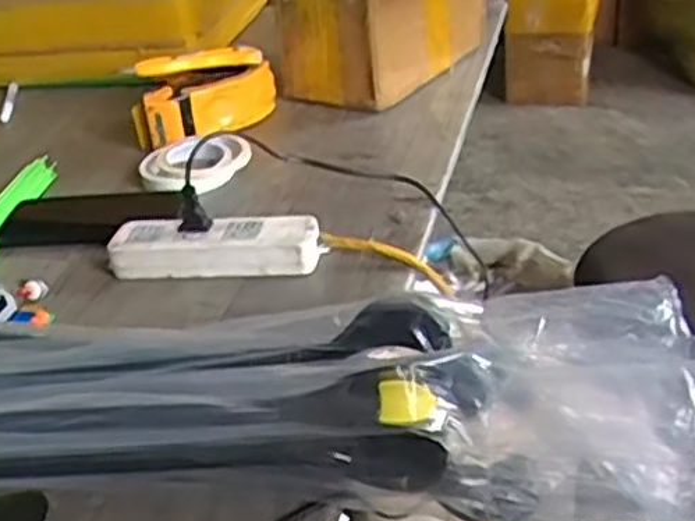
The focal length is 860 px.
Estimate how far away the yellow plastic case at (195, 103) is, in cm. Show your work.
Edges: (131, 109), (274, 77)
Actual span ≈ 15.9 cm
Apparent span = √((274 − 131)² + (109 − 77)²) = 147 px
Distance = focal length × actual span ÷ apparent span = 860 × 15.9 ÷ 147 = 93.0 cm
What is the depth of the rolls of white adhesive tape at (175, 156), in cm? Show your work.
Edges: (138, 166), (251, 158)
Actual span ≈ 11.3 cm
Apparent span = √((251 − 138)² + (166 − 158)²) = 113 px
Distance = focal length × actual span ÷ apparent span = 860 × 11.3 ÷ 113 = 86.0 cm
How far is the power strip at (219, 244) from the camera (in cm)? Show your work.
Edges: (107, 255), (328, 248)
Actual span ≈ 18.2 cm
Apparent span = √((328 − 107)² + (255 − 248)²) = 221 px
Distance = focal length × actual span ÷ apparent span = 860 × 18.2 ÷ 221 = 70.8 cm
